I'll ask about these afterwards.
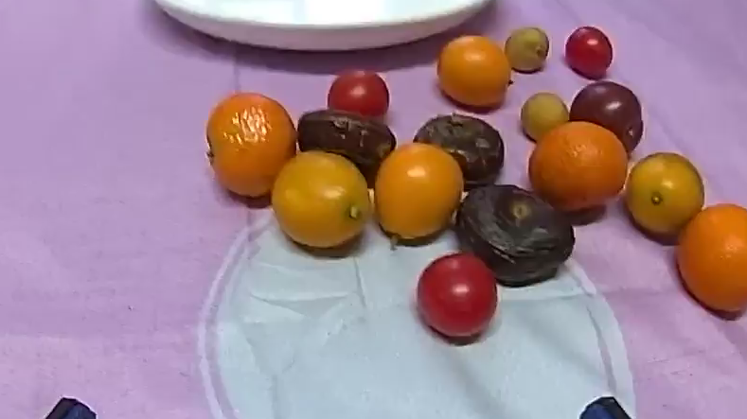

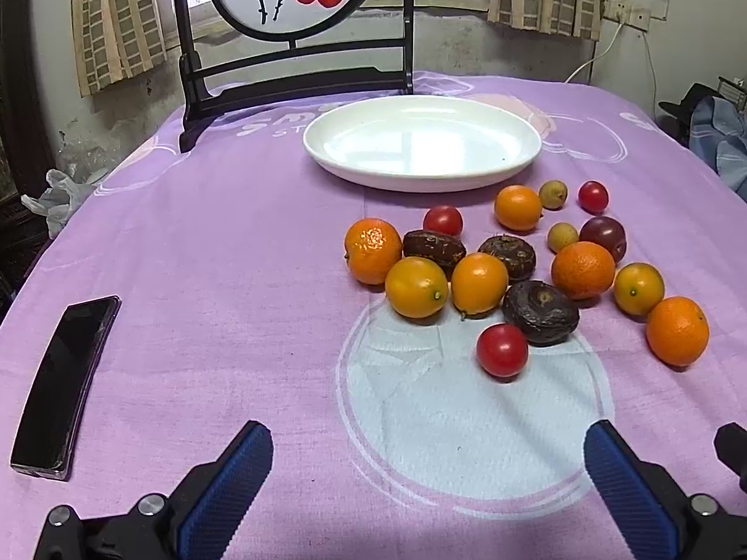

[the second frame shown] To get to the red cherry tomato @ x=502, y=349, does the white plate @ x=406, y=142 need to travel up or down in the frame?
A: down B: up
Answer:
A
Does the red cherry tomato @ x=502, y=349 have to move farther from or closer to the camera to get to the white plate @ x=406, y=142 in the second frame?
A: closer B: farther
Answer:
B
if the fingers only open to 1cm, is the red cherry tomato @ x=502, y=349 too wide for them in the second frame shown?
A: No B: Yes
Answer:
B
